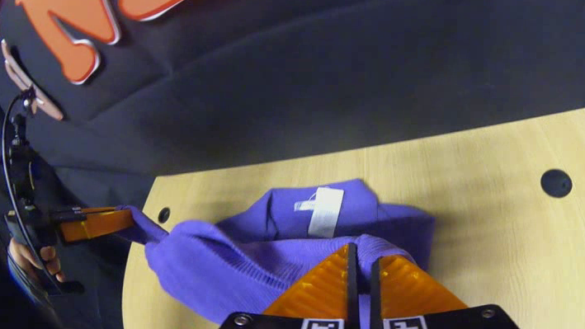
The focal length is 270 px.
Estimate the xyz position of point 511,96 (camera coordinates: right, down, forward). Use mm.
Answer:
(296, -101, 257)

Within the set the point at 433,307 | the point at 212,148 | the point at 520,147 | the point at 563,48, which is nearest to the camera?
the point at 433,307

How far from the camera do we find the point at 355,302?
87mm

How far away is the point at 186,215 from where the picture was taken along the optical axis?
0.585 meters

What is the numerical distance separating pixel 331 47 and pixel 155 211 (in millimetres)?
672

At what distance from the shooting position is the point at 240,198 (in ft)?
1.740

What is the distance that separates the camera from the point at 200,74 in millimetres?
279

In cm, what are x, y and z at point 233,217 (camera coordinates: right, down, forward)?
(-11.7, 11.5, 49.5)

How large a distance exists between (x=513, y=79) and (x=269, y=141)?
15.01 inches

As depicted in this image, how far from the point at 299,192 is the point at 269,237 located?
0.338 feet

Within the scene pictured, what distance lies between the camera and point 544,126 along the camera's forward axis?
28.7cm

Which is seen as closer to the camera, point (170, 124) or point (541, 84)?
point (541, 84)

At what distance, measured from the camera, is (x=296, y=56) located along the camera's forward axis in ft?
0.804

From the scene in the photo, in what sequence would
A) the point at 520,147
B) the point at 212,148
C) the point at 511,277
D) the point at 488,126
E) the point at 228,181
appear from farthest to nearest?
the point at 228,181 → the point at 212,148 → the point at 488,126 → the point at 520,147 → the point at 511,277

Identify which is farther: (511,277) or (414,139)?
(414,139)

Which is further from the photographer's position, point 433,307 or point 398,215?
point 398,215

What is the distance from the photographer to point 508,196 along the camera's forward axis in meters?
0.276

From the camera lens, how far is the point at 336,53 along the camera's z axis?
0.774 ft

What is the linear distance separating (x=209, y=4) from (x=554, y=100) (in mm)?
482

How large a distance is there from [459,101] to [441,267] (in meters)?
0.254

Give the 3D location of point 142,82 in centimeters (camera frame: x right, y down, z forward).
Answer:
(-20.6, -11.1, 29.4)

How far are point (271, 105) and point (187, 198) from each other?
0.409m

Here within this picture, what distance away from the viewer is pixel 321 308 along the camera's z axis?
0.280 ft
